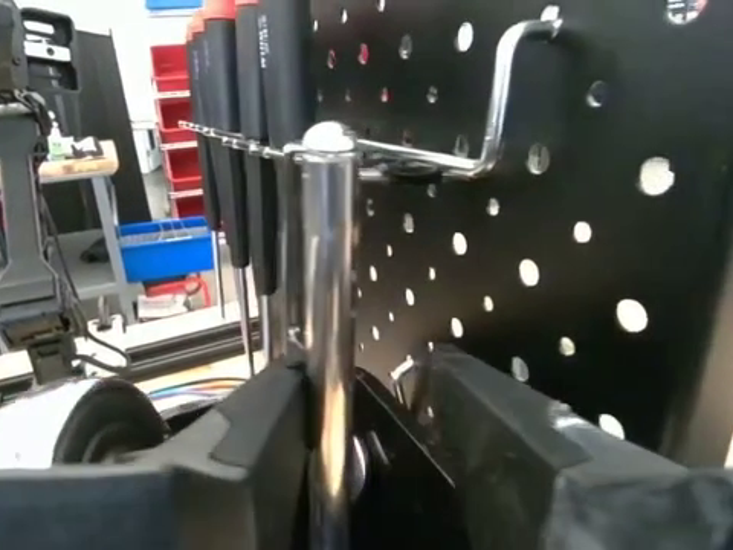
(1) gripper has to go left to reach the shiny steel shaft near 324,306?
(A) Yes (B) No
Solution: A
